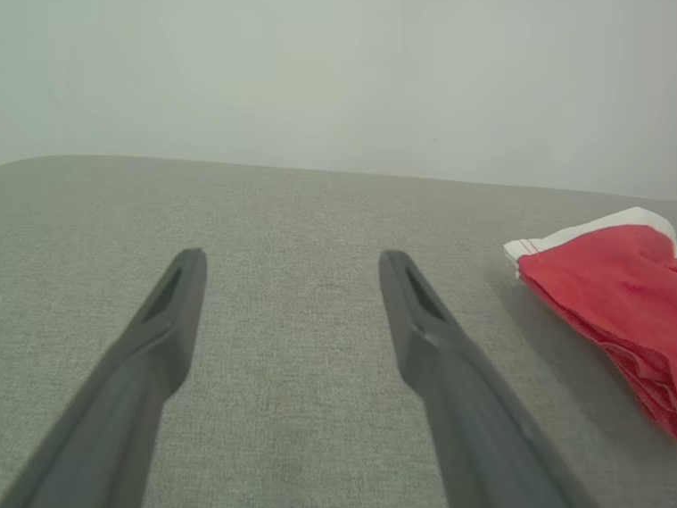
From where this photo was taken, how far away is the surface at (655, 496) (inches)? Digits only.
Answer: 9
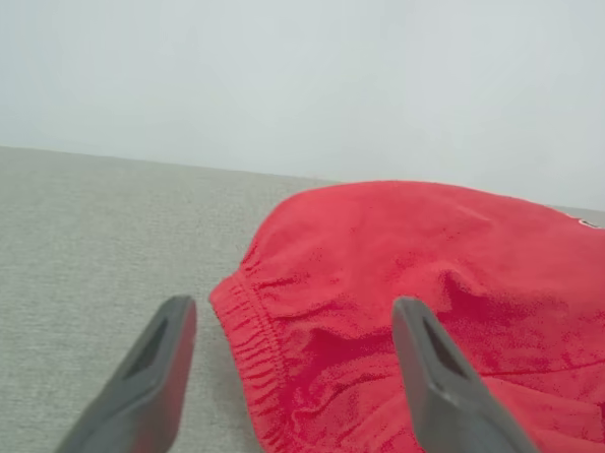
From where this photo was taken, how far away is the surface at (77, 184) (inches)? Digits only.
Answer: 14
